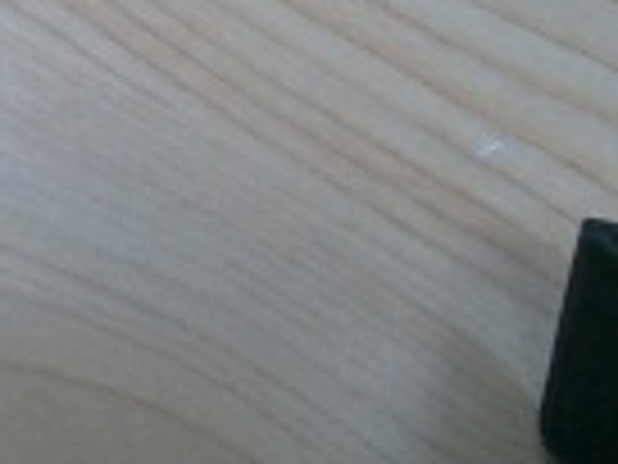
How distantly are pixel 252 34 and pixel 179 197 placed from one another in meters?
0.03

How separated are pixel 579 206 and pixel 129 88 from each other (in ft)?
0.17

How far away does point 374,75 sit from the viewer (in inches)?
4.96

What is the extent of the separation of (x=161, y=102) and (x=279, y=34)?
0.02 m

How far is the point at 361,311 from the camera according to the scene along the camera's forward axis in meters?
0.11

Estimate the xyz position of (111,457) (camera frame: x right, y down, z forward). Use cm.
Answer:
(-2.0, 2.2, 9.7)

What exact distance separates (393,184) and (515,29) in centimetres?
2.9

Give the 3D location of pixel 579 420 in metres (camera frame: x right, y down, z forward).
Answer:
(0.024, 0.017, 0.099)

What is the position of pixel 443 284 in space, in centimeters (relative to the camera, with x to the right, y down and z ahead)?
(1.4, 0.6, 11.4)

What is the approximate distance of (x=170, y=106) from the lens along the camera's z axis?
0.12m

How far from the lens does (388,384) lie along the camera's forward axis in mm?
108

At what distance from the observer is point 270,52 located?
12.5 cm

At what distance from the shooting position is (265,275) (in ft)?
0.36

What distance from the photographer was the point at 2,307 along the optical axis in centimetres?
10.1

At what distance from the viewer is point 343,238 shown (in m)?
0.11

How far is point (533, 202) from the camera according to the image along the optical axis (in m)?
0.12
